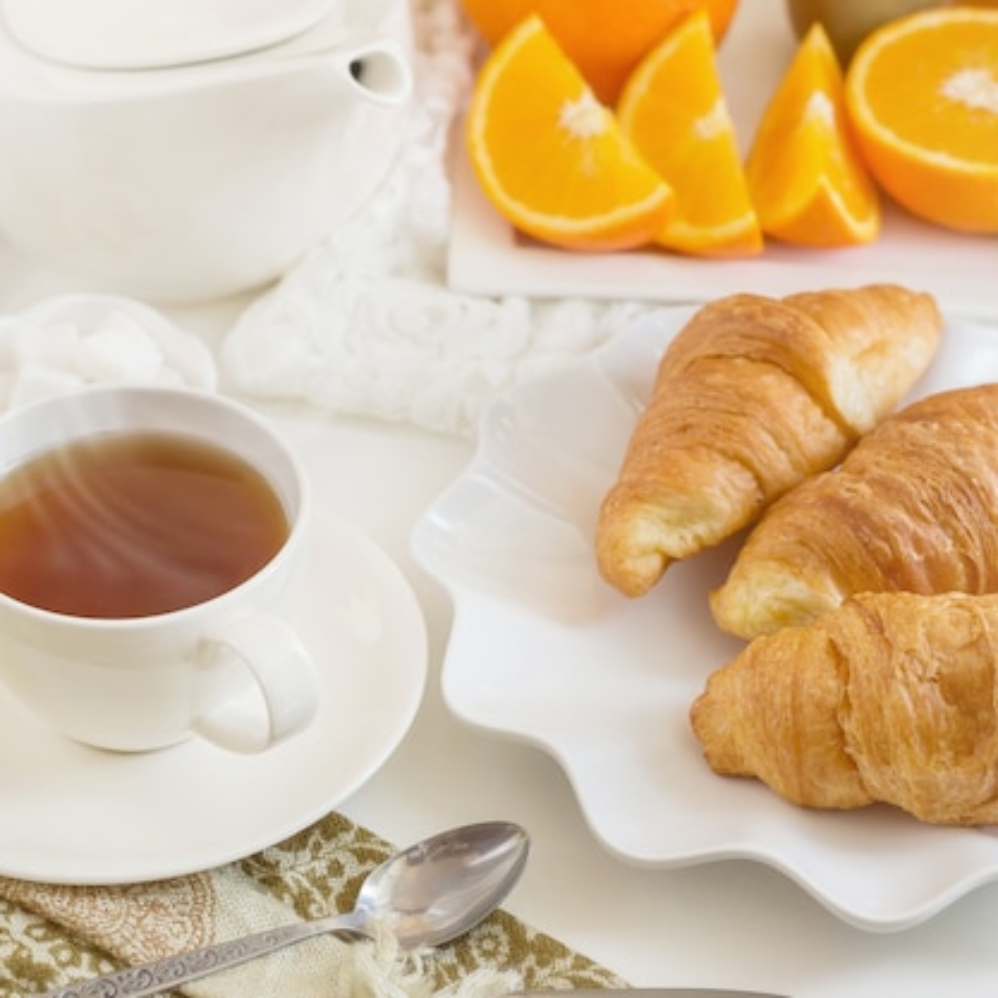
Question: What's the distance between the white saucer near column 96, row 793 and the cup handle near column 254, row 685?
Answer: roughly 4.6 centimeters

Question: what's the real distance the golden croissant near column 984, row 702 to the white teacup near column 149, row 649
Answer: roughly 19.8 centimeters

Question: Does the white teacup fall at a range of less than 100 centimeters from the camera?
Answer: yes

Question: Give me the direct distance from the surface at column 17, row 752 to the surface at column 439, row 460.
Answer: roughly 18.7 centimeters

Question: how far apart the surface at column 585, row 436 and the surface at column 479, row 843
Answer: roughly 16.3 centimeters

